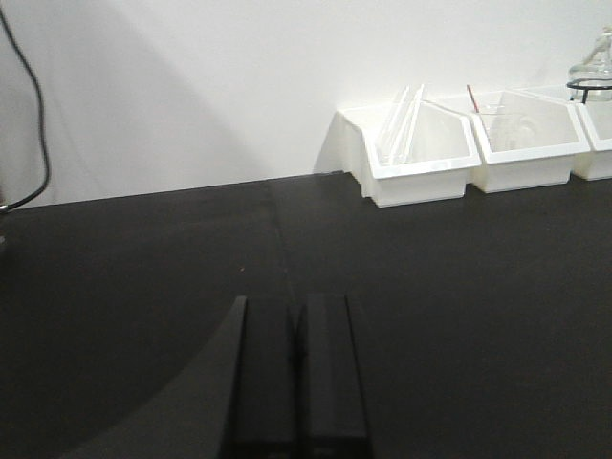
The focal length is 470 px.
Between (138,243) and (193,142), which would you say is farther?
(193,142)

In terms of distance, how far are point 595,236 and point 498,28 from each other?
441 mm

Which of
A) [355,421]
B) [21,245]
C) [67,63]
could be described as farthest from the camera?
[67,63]

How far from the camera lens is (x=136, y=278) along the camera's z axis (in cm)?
55.3

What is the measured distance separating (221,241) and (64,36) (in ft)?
1.388

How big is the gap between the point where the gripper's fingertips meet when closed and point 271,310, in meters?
0.015

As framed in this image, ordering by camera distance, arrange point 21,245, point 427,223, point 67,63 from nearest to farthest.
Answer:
point 427,223 → point 21,245 → point 67,63

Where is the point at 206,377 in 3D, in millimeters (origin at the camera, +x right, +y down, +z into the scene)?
(-16, 30, 84)

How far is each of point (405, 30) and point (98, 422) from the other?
73.0 centimetres

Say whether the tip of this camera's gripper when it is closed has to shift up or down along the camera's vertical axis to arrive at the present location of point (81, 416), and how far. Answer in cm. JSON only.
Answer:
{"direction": "down", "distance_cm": 12.7}

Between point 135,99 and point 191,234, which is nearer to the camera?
point 191,234

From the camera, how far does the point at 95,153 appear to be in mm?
816

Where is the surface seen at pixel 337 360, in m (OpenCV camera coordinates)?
(0.008, 0.029, 0.091)

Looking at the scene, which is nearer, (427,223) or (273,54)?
(427,223)

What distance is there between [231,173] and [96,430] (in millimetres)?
566

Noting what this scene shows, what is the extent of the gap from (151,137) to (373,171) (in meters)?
0.400

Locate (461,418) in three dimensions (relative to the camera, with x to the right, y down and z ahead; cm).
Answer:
(11.4, 14.5, 32.7)

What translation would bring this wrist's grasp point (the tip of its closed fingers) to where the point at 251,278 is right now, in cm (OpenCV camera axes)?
(-4.9, 5.0, 41.0)

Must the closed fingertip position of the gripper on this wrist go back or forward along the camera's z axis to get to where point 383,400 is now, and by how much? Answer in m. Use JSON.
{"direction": "back", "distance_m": 0.035}

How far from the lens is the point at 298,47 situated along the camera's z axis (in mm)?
797

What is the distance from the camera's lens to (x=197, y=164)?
2.780 feet

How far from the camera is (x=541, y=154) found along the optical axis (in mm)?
669

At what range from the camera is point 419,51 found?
0.824 m

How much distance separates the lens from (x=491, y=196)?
690mm

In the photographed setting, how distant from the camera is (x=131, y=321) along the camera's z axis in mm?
470

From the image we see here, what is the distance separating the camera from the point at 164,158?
2.742 ft

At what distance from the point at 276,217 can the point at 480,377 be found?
391 mm
